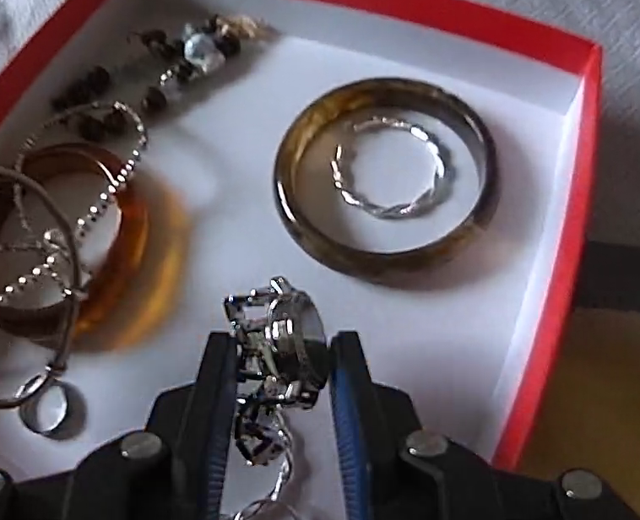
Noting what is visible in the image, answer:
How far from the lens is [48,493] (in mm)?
69

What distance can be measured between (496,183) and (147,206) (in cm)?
11.8

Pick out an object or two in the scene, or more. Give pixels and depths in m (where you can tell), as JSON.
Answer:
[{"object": "watch", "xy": [284, 331], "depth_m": 0.118}, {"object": "red tray", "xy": [571, 183]}]

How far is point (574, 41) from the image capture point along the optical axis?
14.4cm

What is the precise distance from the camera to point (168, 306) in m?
0.16

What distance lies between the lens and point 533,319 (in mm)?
138

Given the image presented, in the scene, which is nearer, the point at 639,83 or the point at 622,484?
the point at 622,484

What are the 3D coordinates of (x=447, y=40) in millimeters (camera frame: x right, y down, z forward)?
(47, -77, 168)

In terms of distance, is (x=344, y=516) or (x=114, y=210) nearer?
(x=344, y=516)

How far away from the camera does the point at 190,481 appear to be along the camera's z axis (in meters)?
0.07

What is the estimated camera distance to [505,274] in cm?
15.3

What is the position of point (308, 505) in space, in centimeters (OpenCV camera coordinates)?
(-0.2, 6.8, 13.3)

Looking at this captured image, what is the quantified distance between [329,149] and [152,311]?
8.0cm

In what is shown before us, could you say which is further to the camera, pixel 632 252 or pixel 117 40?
pixel 117 40

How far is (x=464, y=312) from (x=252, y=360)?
0.221 feet

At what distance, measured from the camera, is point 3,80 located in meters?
0.16

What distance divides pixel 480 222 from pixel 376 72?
74 mm

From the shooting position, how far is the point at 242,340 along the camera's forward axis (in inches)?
4.70
